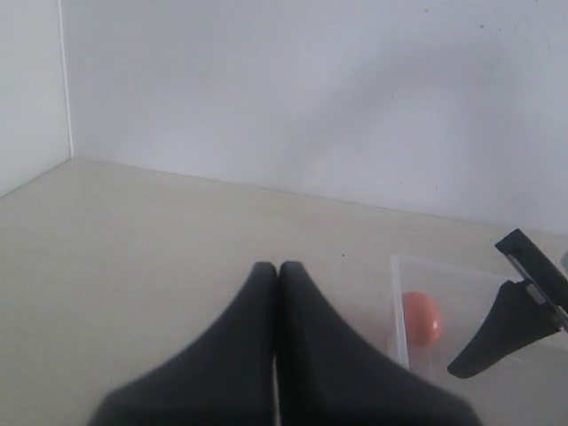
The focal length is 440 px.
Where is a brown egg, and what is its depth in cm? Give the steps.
Location: (422, 317)
Edges: (420, 292), (425, 345)
Size in the image = √((425 - 420)² + (345 - 292)²) = 53 px
Real size ≈ 4.6 cm
Depth = focal length · real size / size in the image = 440 · 4.6 / 53 = 38.2 cm
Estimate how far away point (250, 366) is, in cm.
6.6
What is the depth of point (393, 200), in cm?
69.8
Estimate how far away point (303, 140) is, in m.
0.681
